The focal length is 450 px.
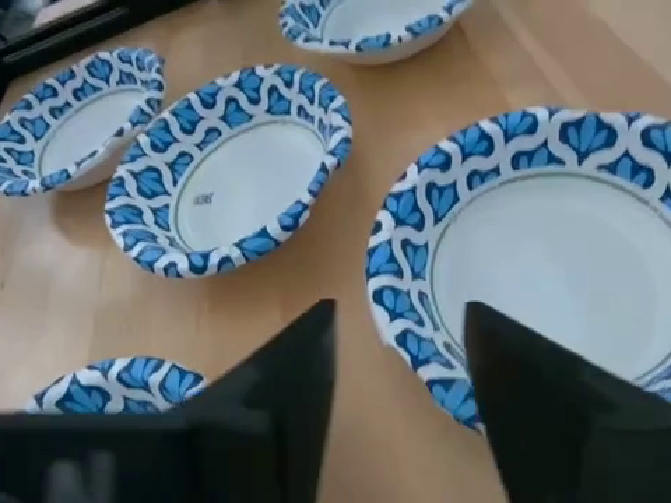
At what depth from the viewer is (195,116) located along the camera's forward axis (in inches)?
14.76

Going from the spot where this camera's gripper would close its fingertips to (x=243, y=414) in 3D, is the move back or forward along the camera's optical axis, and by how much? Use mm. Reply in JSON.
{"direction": "back", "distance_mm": 51}

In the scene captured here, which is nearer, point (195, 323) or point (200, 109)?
point (195, 323)

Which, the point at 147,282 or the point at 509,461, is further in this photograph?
the point at 147,282

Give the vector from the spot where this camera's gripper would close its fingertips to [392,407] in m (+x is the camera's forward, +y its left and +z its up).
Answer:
(0.122, -0.012, -0.063)

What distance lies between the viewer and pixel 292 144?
1.176 ft

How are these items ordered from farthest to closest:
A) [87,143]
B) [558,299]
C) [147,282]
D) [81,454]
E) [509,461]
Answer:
[87,143] → [147,282] → [558,299] → [509,461] → [81,454]

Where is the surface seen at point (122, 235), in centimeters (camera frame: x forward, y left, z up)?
(30.4, 14.1, 1.1)

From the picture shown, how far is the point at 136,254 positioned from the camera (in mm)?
290

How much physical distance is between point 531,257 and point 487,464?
0.369ft

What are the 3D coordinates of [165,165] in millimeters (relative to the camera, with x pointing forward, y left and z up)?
(368, 136, 69)

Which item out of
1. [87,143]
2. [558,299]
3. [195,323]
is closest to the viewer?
[558,299]

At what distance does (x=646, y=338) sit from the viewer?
0.671 ft

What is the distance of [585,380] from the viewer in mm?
66

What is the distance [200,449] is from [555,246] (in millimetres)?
250

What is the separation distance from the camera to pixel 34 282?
0.38 metres

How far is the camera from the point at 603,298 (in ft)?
0.73

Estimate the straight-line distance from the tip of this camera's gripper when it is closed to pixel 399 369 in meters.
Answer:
0.14

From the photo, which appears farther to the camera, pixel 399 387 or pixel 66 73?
pixel 66 73

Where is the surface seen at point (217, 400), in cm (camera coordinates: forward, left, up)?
(6.2, 1.6, -2.0)

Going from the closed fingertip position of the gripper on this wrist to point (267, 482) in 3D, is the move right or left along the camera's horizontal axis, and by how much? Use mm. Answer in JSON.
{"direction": "left", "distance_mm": 25}

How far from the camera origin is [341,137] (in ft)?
0.94

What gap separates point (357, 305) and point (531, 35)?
262 millimetres

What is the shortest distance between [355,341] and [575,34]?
0.951 feet

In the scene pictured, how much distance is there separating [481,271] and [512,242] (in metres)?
0.03

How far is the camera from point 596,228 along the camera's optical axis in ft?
0.79

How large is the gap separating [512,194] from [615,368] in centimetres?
11.3
